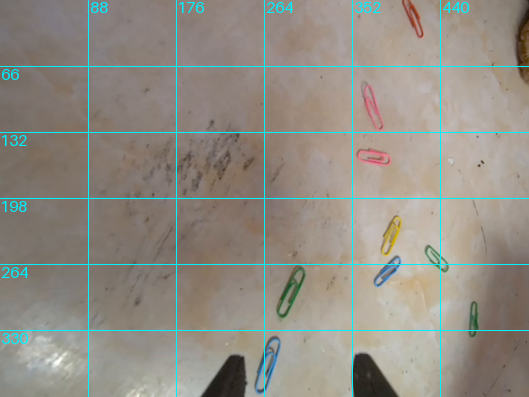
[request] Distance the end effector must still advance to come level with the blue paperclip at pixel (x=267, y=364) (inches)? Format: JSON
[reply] {"value_in": 1.4}
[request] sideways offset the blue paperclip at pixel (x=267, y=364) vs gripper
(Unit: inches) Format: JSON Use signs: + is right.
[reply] {"right_in": -0.7}
